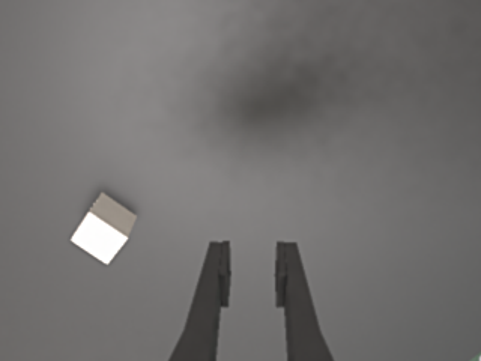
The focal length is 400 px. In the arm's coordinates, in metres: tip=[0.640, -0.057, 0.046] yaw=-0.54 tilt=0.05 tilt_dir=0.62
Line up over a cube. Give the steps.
Cube: at (104, 227)
Going straight down, the gripper lands at: (251, 149)
Gap right in the image ≈ -0.074 m
Gap up in the image ≈ -0.033 m
Image right, in the arm's axes = (cos(yaw), sin(yaw)) = (cos(-0.54), sin(-0.54)) = (0.858, -0.514)
Image up, in the arm's axes = (-sin(yaw), cos(yaw)) = (0.514, 0.858)
Move = gap right × image right + gap up × image up = -0.074 × (0.858, -0.514) + (-0.033) × (0.514, 0.858) = (-0.080, 0.010) m
Target = tip + move = (0.640, -0.057) + (-0.080, 0.010) = (0.560, -0.047) m
Length of the move = √((-0.080)² + 0.010²) = 0.081 m
Lined up to begin with (within 0.02 m)? 0.081 ≥ 0.02, so no
